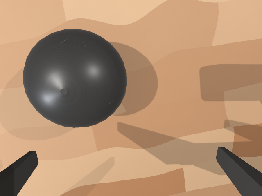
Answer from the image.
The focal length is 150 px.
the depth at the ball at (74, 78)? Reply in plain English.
The camera's distance to the ball at (74, 78) comes out to 8.0 cm.
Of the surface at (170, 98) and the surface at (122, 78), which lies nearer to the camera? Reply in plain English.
Between the surface at (170, 98) and the surface at (122, 78), the one that comes first in depth is the surface at (122, 78).
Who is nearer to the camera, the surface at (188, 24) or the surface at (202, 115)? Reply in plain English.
The surface at (188, 24) and the surface at (202, 115) differ in depth, and the closer of them is the surface at (188, 24).
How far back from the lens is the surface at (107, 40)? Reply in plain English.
From where the picture was taken, the surface at (107, 40) is about 13.9 cm away.
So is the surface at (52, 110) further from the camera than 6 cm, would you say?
Yep
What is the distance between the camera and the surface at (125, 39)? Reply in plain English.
From the viewpoint of this photo, the surface at (125, 39) is 14.0 cm away.
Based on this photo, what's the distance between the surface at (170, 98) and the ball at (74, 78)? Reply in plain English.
Going straight from the surface at (170, 98) to the ball at (74, 78) covers 10.6 cm.
